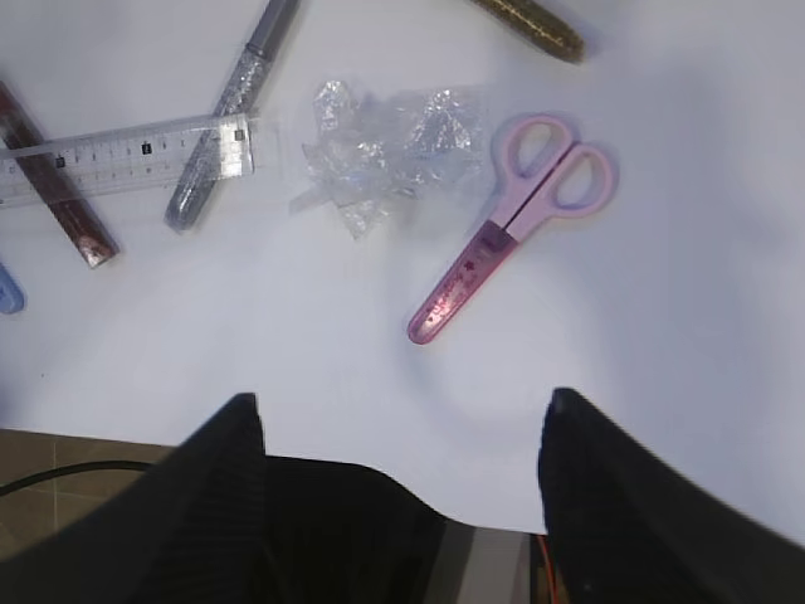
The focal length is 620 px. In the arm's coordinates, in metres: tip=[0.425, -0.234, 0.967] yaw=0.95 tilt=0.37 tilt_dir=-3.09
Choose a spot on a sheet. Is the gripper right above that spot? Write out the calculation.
Sheet: pixel (377, 157)
Where the gripper would land: (478, 281)
Gap right in the picture ≈ -0.050 m
Gap up in the picture ≈ 0.059 m
Picture right, in the arm's axes = (cos(yaw), sin(yaw)) = (cos(0.95), sin(0.95)) = (0.582, 0.813)
Picture up, in the arm's axes = (-sin(yaw), cos(yaw)) = (-0.813, 0.582)
Move = gap right × picture right + gap up × picture up = -0.050 × (0.582, 0.813) + 0.059 × (-0.813, 0.582) = (-0.077, -0.006) m
Goal = tip + move = (0.425, -0.234) + (-0.077, -0.006) = (0.348, -0.240) m
Length of the move = √((-0.077)² + (-0.006)²) = 0.077 m
Lined up (within 0.02 m)? 0.077 ≥ 0.02, so no
